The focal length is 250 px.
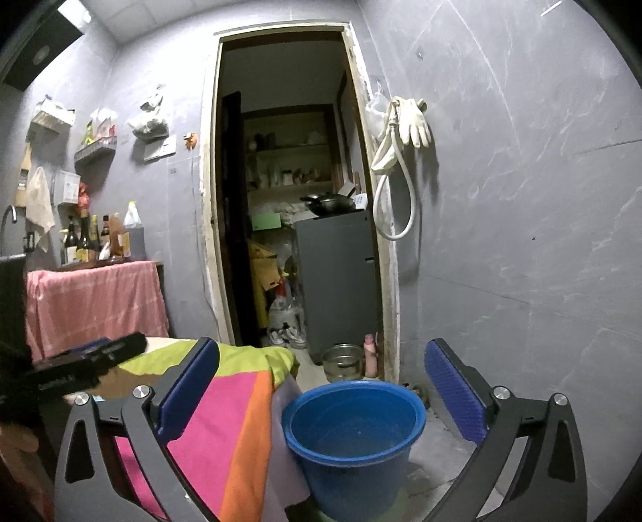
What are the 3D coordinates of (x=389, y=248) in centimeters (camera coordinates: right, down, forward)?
(28.8, -7.7, 97.4)

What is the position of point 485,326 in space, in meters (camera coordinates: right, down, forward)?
(0.459, 0.161, 0.553)

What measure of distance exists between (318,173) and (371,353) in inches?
65.43

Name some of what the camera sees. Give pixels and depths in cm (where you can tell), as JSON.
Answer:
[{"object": "metal pot", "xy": [343, 361], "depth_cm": 119.5}, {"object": "hose", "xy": [411, 194], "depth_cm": 83.8}, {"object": "pink-draped counter", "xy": [96, 297]}, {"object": "grey cabinet", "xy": [341, 281], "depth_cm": 134.9}, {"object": "open doorway", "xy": [297, 200]}]

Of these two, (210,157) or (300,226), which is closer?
(210,157)

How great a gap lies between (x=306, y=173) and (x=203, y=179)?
1.422 m

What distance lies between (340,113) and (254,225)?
4.290 feet

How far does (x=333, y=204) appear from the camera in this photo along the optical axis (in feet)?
4.948

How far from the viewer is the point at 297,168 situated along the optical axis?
2.157 m

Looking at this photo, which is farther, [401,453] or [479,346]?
[479,346]

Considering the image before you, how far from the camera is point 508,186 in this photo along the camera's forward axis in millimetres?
416

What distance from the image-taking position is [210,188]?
0.905 metres

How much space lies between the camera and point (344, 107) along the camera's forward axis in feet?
6.005

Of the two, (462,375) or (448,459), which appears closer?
(462,375)

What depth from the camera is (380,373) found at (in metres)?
1.130

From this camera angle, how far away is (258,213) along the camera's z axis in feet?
6.971

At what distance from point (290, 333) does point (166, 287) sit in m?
1.020

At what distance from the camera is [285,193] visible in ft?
7.105
